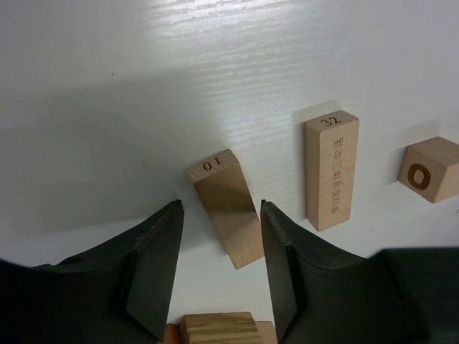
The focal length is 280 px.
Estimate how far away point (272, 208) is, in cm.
12.7
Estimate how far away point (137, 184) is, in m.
0.136
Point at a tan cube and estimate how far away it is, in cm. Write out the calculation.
Location: (429, 171)
Endpoints: (428, 140), (428, 200)
Apparent size = 200 - 140 = 60 px
True size: about 4.1 cm
Distance from the camera = focal length * true size / apparent size = 280 * 4.1 / 60 = 19.1 cm
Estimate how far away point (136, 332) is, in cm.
8.1
